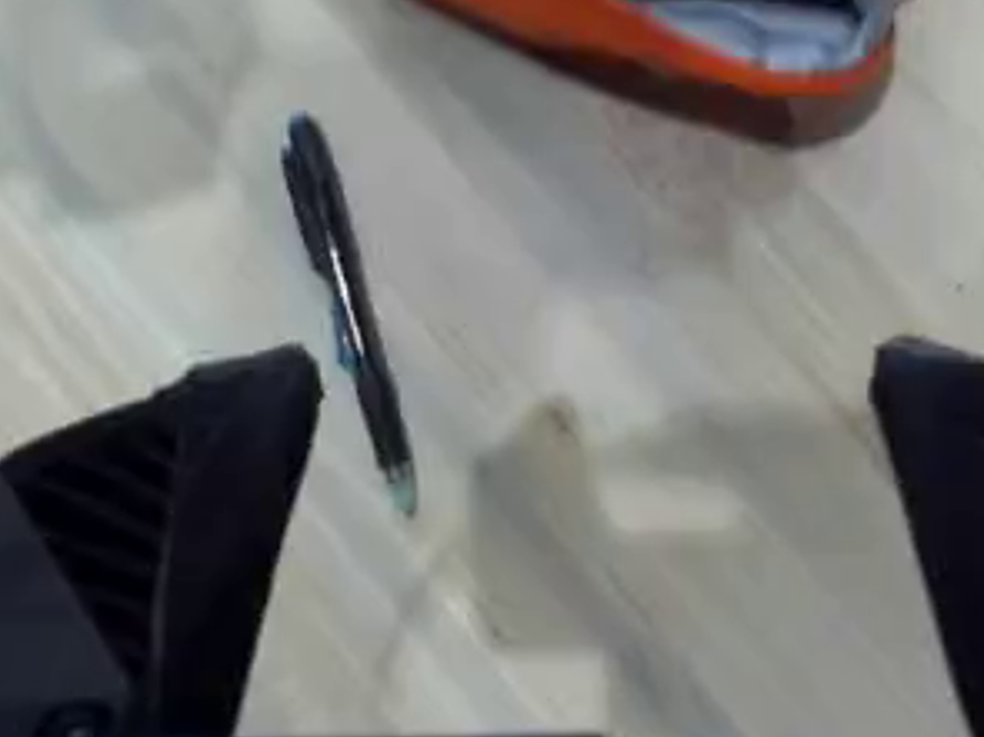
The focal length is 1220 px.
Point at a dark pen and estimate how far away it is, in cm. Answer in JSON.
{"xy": [311, 161], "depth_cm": 43.1}
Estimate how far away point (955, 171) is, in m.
0.417
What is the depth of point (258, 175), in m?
0.441
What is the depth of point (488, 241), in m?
0.431
